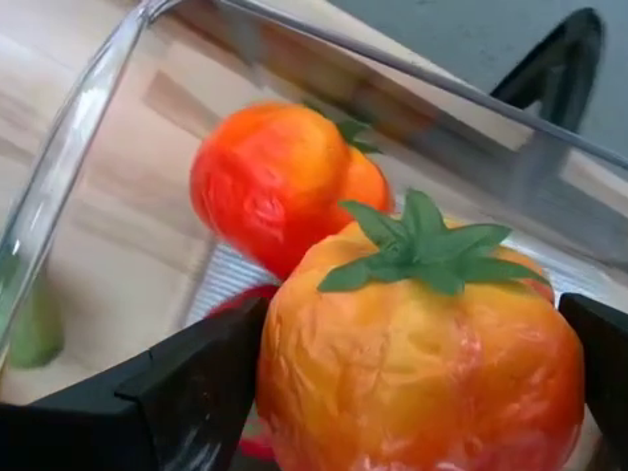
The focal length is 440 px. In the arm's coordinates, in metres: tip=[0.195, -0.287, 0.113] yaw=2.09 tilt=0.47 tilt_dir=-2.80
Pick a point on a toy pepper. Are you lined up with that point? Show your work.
Toy pepper: pixel (418, 348)
Going straight down, the gripper lands at: (416, 315)
Offset right in the image ≈ -0.006 m
Offset up in the image ≈ -0.004 m
Image right, in the arm's axes = (cos(yaw), sin(yaw)) = (cos(2.09), sin(2.09)) = (-0.496, 0.868)
Image up, in the arm's axes = (-sin(yaw), cos(yaw)) = (-0.868, -0.496)
Move = offset right × image right + offset up × image up = -0.006 × (-0.496, 0.868) + (-0.004) × (-0.868, -0.496) = (0.006, -0.003) m
Goal = tip + move = (0.195, -0.287) + (0.006, -0.003) = (0.201, -0.290) m
Distance to move = √(0.006² + (-0.003)²) = 0.007 m
Lined up (within 0.02 m)? 0.007 < 0.02, so yes
